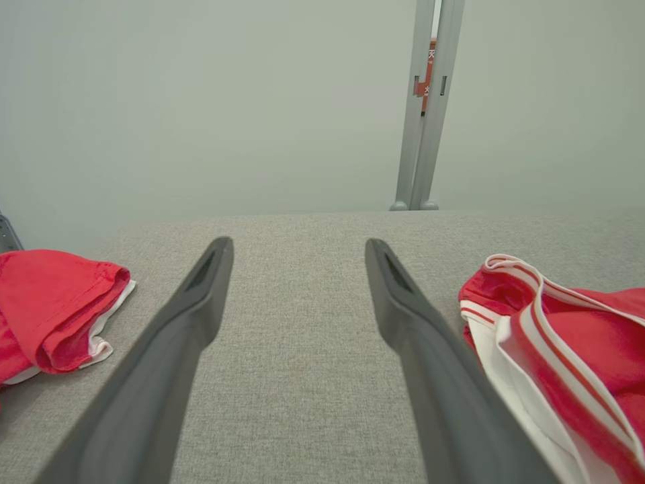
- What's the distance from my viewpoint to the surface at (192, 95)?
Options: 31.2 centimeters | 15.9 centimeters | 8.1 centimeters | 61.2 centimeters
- 61.2 centimeters
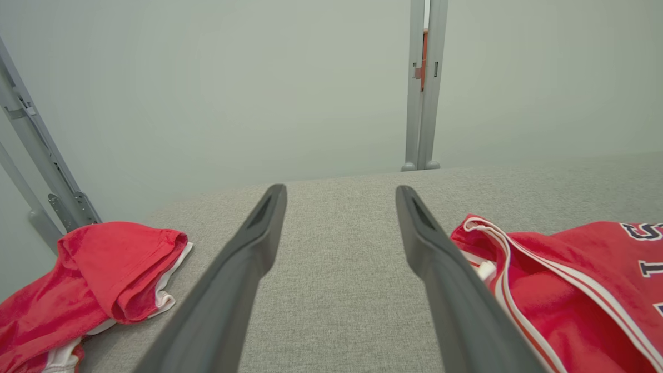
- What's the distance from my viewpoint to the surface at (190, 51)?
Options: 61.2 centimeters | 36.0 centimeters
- 61.2 centimeters
